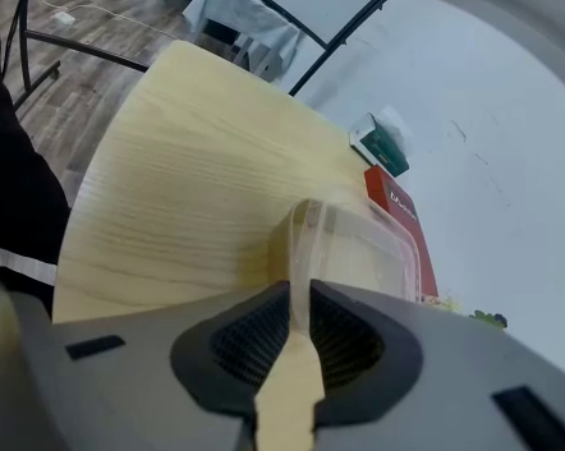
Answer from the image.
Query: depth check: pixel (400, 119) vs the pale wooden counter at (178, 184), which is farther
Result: Pixel (400, 119) is deeper.
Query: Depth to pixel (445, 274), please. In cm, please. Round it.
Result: Looks like 39 cm.
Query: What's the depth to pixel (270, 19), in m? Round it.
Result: Estimated at 0.72 m.
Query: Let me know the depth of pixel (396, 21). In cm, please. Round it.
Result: 42 cm or so.
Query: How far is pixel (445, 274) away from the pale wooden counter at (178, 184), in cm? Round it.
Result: My estimate is 57 cm.
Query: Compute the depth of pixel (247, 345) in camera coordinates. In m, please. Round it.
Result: That's 0.08 m.
